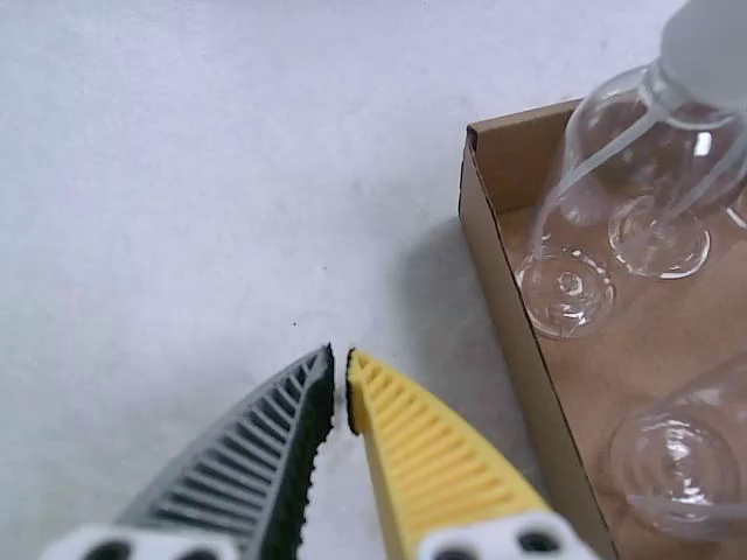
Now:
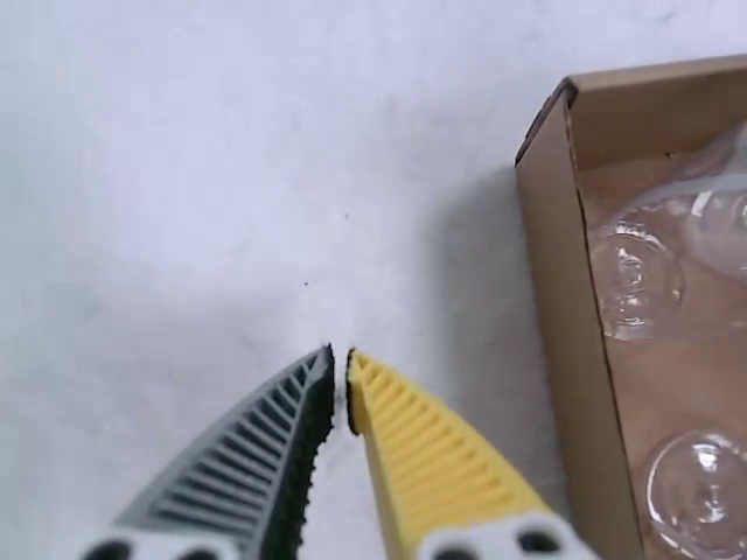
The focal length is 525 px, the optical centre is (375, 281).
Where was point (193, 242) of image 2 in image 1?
[199, 302]
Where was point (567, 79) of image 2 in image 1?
[469, 127]
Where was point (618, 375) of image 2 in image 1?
[571, 369]
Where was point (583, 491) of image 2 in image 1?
[549, 464]
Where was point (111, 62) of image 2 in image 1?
[136, 179]
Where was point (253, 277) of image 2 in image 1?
[250, 324]
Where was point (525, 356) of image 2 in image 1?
[488, 363]
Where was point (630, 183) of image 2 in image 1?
[554, 216]
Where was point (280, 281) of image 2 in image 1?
[273, 325]
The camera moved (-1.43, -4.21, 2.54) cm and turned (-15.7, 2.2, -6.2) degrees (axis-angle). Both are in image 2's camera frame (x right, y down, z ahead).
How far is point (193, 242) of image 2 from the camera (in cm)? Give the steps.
In image 1: (199, 302)
Lens distortion: small
With the camera's turn undone = (199, 302) rotated by (15.7, -2.2, 6.2) degrees = (177, 134)
Parallax in y = 134 - 242 = -108 px
Pixels from centre = 134 - 281 = -147 px
Depth = (focal length × move down - pixels from centre × move ahead) / parallax = (525 × (-4.21) - (-147) × 2.54) / (-108) = (-2210.25 - (-373.38)) / (-108) = -1836.87 / (-108) = 17.0 cm
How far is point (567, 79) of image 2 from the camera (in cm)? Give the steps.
In image 1: (469, 127)
Lens distortion: small
With the camera's turn undone = (469, 127) rotated by (15.7, -2.2, 6.2) degrees = (485, -33)
Parallax in y = -33 - 79 = -112 px
Pixels from centre = -33 - 281 = -314 px
Depth = (focal length × move down - pixels from centre × move ahead) / parallax = (525 × (-4.21) - (-314) × 2.54) / (-112) = (-2210.25 - (-797.56)) / (-112) = -1412.69 / (-112) = 12.6 cm
